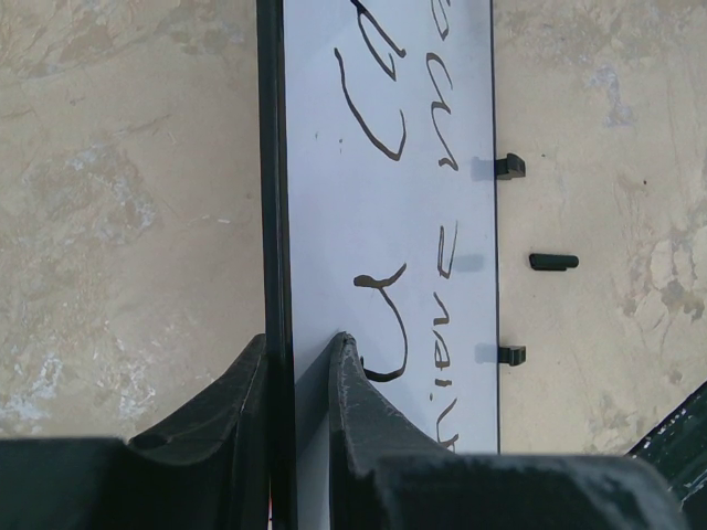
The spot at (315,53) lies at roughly 135 mm from the camera.
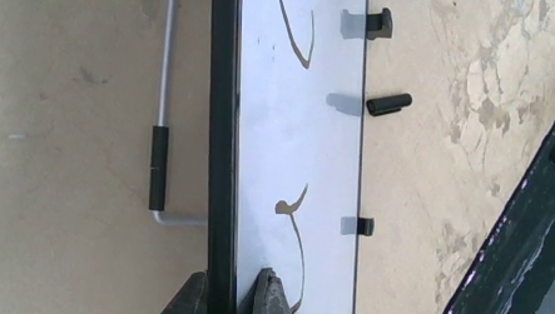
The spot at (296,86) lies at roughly 171 mm from the camera.
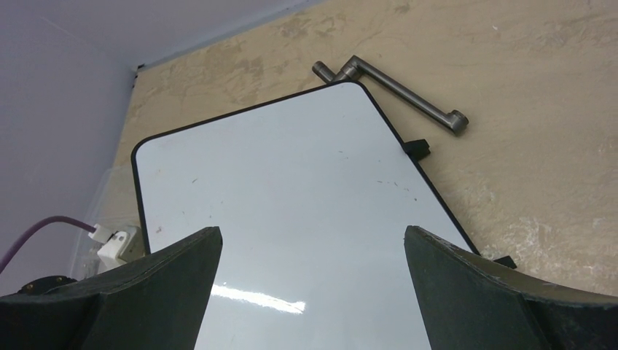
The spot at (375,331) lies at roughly 273 mm from the camera.
